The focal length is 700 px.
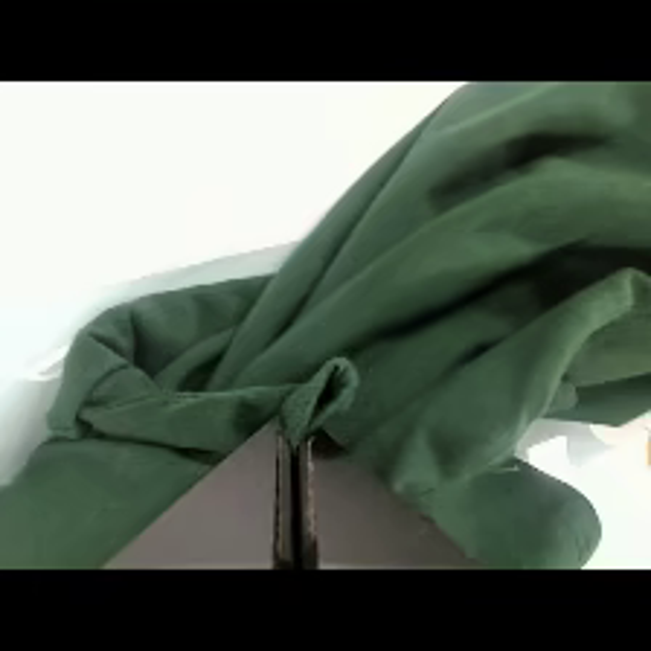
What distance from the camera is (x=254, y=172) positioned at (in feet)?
0.713

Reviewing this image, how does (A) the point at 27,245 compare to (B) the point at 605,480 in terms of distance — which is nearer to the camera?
(A) the point at 27,245

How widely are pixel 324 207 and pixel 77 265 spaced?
0.266 ft

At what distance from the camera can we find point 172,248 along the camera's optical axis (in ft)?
0.686

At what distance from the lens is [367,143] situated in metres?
0.234

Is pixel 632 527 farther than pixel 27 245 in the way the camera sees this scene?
Yes

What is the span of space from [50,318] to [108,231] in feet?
0.097

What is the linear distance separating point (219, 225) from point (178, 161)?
2.2cm

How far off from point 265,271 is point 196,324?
3.9 cm

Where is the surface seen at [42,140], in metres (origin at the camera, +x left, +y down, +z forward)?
(0.071, -0.053, 0.188)

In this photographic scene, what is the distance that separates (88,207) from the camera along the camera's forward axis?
0.196m

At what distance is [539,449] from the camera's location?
293 millimetres

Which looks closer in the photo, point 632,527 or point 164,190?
point 164,190

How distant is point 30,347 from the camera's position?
7.66 inches

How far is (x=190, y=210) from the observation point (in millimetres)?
210

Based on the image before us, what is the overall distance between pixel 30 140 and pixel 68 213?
2.1 centimetres

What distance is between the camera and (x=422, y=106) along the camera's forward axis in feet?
0.793

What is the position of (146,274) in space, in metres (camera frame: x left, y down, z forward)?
(0.046, -0.018, 0.207)

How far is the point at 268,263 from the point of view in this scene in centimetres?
22.4

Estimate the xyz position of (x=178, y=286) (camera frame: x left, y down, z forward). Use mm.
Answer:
(38, -15, 212)

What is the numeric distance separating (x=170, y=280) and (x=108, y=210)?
27mm
